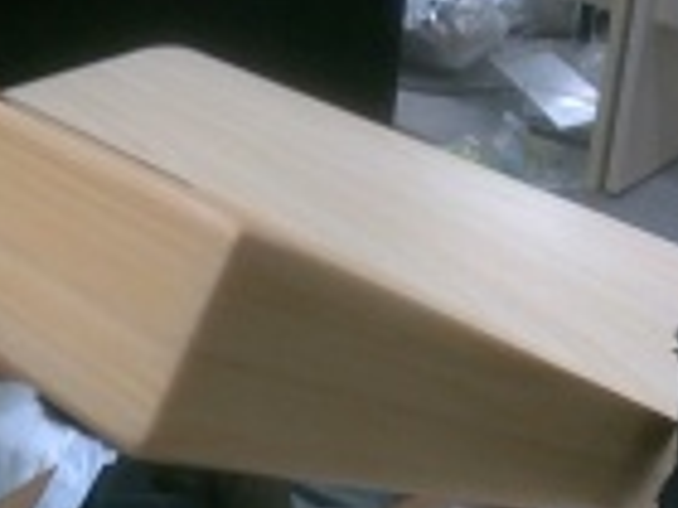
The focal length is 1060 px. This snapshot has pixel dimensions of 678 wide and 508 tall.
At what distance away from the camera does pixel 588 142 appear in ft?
6.367

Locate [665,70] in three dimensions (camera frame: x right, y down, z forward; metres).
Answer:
(0.549, -0.306, 1.762)

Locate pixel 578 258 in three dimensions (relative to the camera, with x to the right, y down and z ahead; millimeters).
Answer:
(111, 3, 481)

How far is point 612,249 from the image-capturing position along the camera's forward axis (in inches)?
19.26

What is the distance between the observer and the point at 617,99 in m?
1.717

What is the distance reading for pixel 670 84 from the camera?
5.871 ft

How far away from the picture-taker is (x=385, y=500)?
0.243 metres

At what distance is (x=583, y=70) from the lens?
2074 millimetres

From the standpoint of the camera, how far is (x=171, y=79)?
2.140 feet

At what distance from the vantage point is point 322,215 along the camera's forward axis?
51.2 centimetres

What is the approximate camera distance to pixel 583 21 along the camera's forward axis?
2.308 metres
